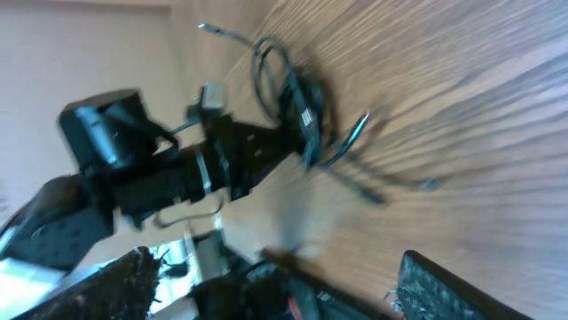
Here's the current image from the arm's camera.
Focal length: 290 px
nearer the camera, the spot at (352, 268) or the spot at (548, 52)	the spot at (548, 52)
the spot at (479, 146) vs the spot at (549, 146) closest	the spot at (549, 146)
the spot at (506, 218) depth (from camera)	17.4 cm
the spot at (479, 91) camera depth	17.1 cm
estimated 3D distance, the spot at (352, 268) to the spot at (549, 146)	23.3 cm
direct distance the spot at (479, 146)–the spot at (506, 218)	4.6 cm
